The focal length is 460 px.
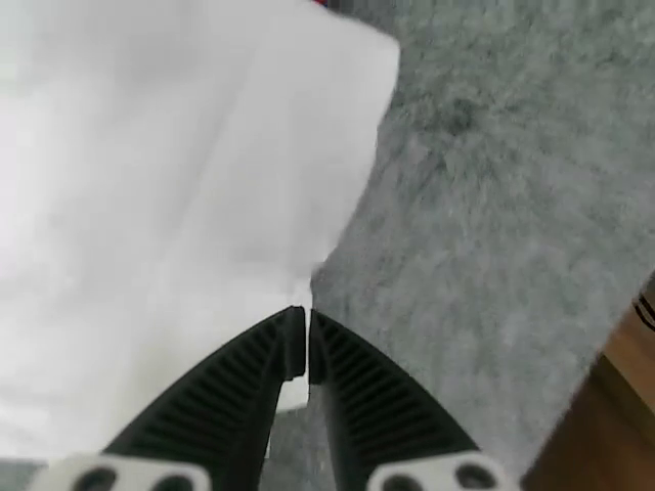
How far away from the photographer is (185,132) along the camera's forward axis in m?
0.183

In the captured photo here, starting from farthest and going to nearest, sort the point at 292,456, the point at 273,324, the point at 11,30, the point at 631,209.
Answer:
1. the point at 292,456
2. the point at 631,209
3. the point at 11,30
4. the point at 273,324

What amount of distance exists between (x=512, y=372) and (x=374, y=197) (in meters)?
0.101

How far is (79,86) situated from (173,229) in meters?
0.064

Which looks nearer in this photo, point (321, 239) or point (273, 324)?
point (273, 324)

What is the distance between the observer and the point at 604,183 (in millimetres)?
188

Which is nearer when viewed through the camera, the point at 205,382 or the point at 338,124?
the point at 205,382

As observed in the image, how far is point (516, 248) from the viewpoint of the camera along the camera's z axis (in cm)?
19.9

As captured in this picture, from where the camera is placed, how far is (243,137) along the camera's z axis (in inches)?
7.29

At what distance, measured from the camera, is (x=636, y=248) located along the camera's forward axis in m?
0.195

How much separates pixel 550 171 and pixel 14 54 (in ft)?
0.693

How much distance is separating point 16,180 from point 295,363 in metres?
0.149

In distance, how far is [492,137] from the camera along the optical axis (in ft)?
0.605

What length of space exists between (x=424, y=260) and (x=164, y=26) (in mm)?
137

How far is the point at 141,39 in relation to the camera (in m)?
0.170

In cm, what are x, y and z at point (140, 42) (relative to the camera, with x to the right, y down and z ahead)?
(-7.2, -7.5, 17.0)

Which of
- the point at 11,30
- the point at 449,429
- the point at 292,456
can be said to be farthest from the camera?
the point at 292,456

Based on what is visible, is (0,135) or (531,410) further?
(531,410)

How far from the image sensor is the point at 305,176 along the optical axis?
190 millimetres

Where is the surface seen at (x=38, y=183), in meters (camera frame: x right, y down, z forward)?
(-0.122, -0.025, 0.189)

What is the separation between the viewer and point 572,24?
16.9 centimetres

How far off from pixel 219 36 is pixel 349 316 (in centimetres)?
12.7

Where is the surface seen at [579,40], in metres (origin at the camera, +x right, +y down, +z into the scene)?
(0.089, -0.076, 0.171)
